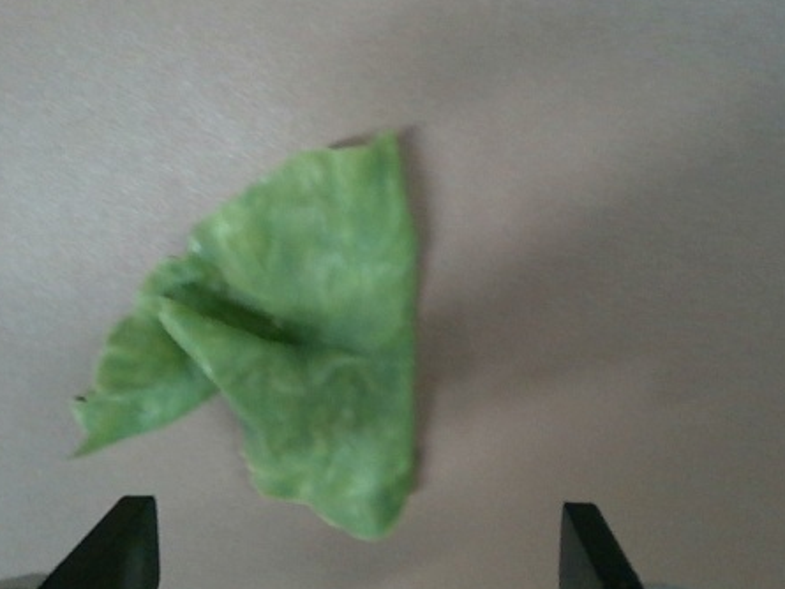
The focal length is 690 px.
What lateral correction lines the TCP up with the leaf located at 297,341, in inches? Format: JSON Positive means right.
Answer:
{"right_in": -0.8}
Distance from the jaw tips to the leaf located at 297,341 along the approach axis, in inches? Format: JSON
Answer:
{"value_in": 1.4}
